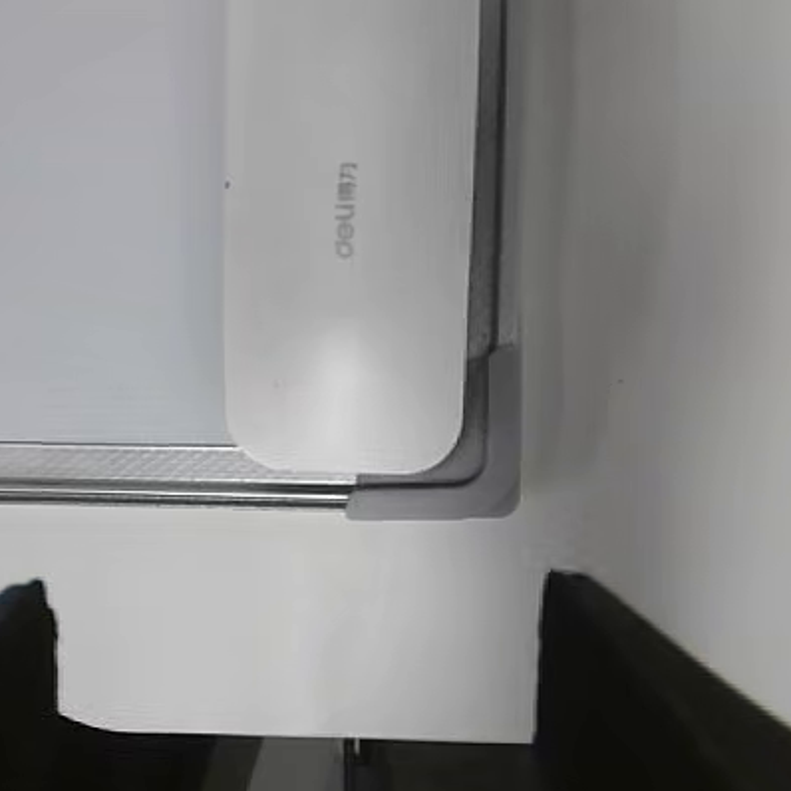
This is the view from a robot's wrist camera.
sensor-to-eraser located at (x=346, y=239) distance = 0.253 m
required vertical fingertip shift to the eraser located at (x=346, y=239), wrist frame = up: 0.016 m
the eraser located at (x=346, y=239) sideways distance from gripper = right: 0.017 m
